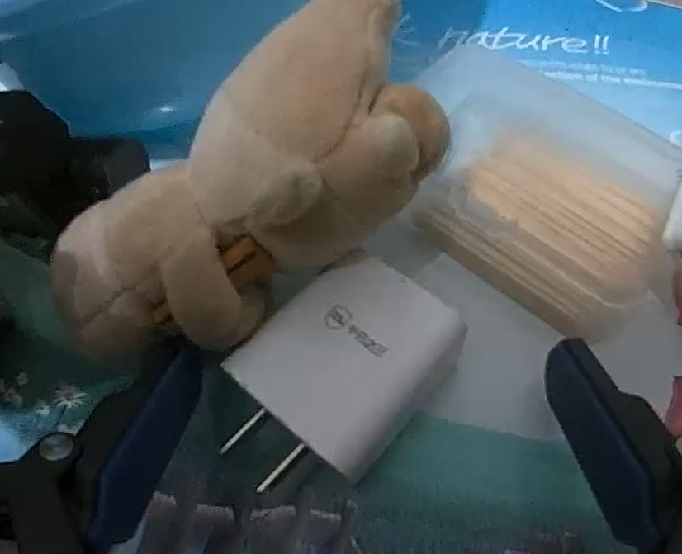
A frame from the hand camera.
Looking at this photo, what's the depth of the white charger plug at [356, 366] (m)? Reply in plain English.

The white charger plug at [356, 366] has a depth from the camera of 0.106 meters.

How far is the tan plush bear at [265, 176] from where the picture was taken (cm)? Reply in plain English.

Along the camera's viewing axis, the tan plush bear at [265, 176] is 9.5 centimeters out.

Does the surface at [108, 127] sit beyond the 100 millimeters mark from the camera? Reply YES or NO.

YES.

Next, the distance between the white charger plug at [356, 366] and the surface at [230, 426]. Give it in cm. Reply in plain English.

The real-world distance between the white charger plug at [356, 366] and the surface at [230, 426] is approximately 4.6 centimeters.

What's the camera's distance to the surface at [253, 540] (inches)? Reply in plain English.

Looking through the camera, the surface at [253, 540] is about 4.5 inches away.

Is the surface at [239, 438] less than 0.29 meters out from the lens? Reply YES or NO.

YES.

